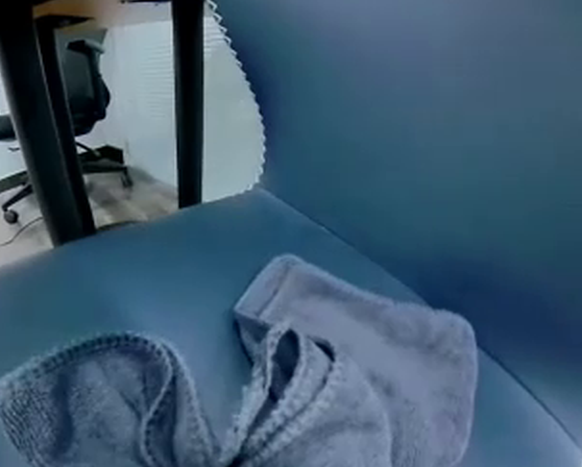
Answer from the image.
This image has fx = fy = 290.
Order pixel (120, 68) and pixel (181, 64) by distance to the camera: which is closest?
pixel (181, 64)
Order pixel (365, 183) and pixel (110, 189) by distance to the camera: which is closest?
pixel (365, 183)
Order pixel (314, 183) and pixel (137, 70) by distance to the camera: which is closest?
pixel (314, 183)
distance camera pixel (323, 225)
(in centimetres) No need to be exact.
29
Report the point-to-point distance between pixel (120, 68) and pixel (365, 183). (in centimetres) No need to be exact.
161
